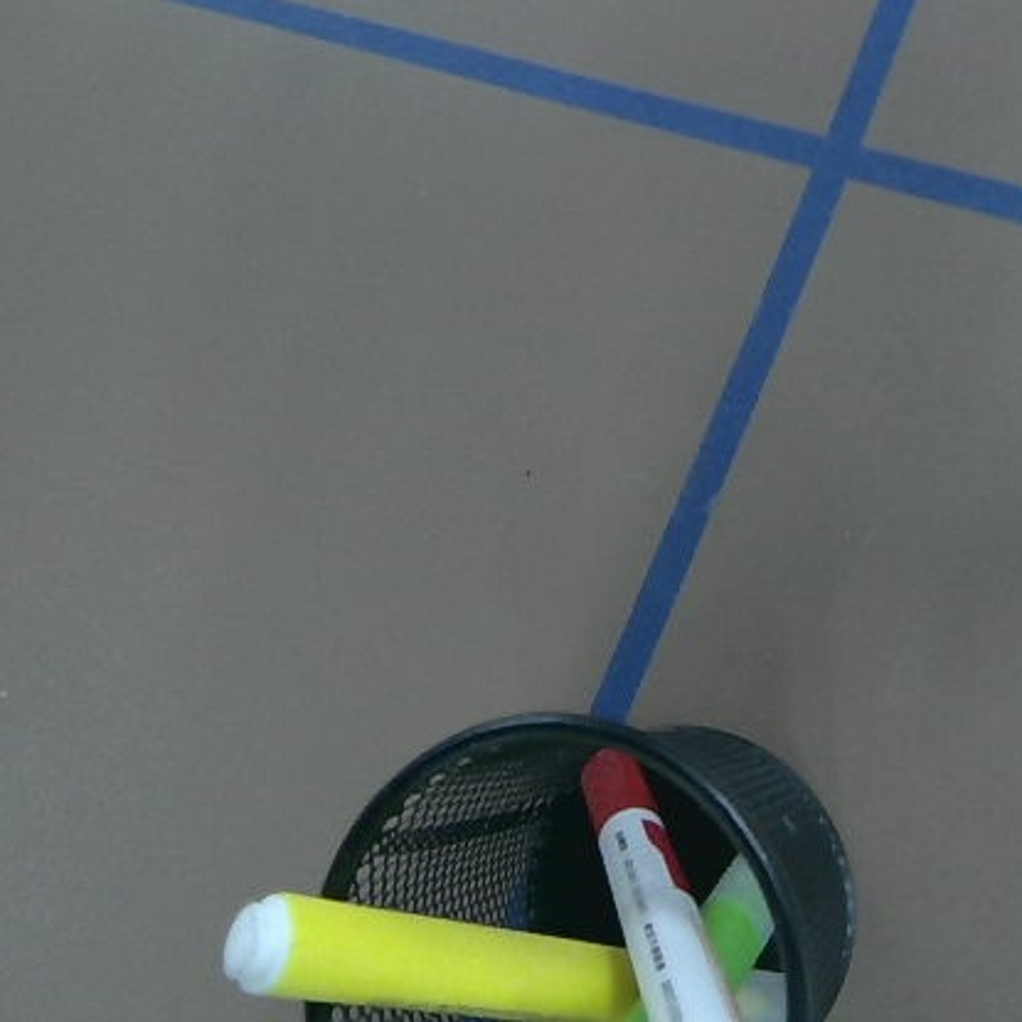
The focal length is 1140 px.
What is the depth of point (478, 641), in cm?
31.3
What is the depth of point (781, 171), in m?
0.32
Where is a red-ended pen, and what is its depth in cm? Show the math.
Location: (678, 973)
Edge pixels: (616, 906), (685, 879)
Size in the image = sqrt((685 - 616)^2 + (906 - 879)^2) = 74 px
True size: about 1.3 cm
Depth = focal length * true size / size in the image = 1140 * 1.3 / 74 = 20.0 cm
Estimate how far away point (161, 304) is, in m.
0.37
